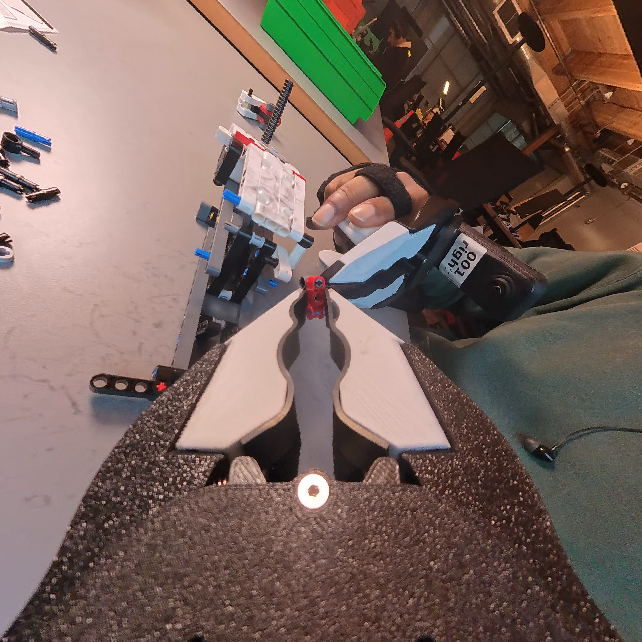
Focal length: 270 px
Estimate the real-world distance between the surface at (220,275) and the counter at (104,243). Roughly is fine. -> About 3 inches.
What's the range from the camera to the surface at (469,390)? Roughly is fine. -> About 11 inches.
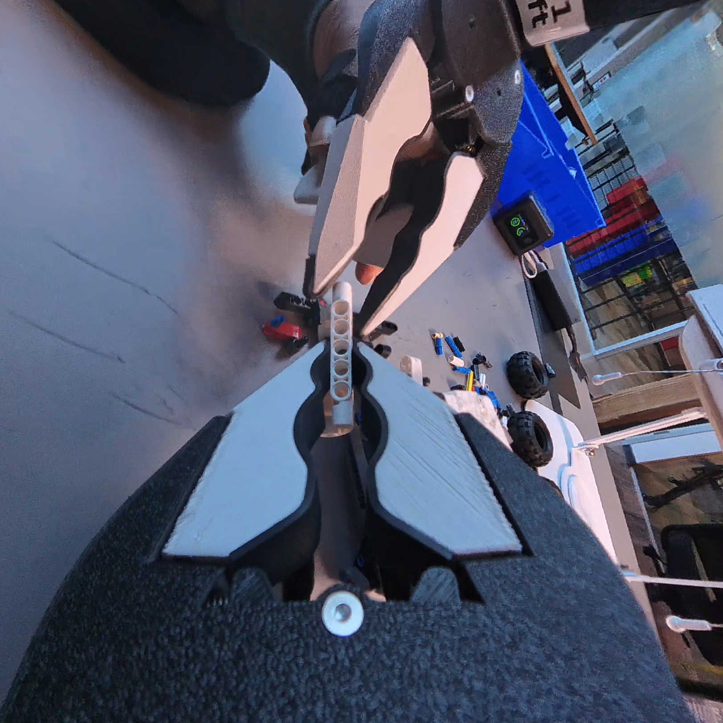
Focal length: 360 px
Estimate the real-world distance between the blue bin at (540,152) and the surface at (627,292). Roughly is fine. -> About 197 inches.
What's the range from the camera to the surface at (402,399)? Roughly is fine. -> About 4 inches.
